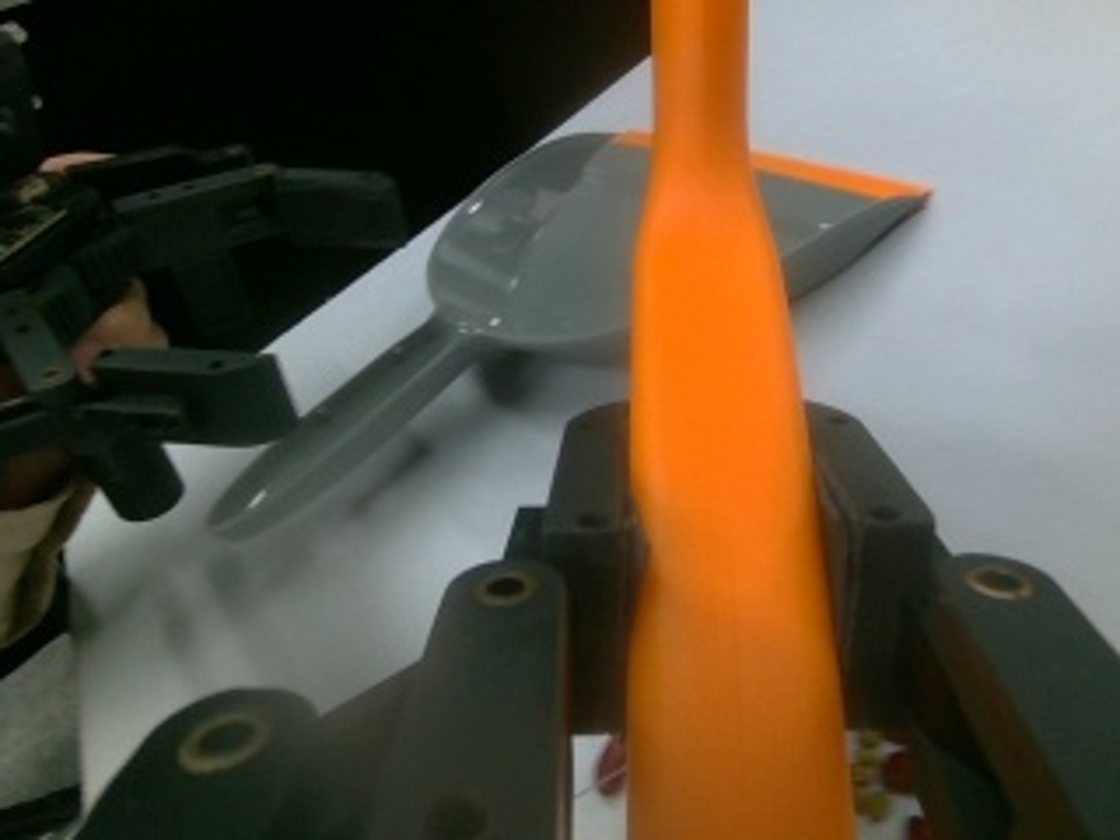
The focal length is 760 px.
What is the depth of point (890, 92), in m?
0.325
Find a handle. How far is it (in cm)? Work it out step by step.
Position in the image: (376, 404)
Edges: (223, 534), (458, 330)
Size in pixels = sqrt((458 - 223)^2 + (534 - 330)^2) = 311 px
True size ≈ 10.0 cm
Distance from the camera = focal length * true size / size in pixels = 760 * 10.0 / 311 = 24.4 cm
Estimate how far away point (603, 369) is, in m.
0.278
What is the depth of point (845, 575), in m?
0.075
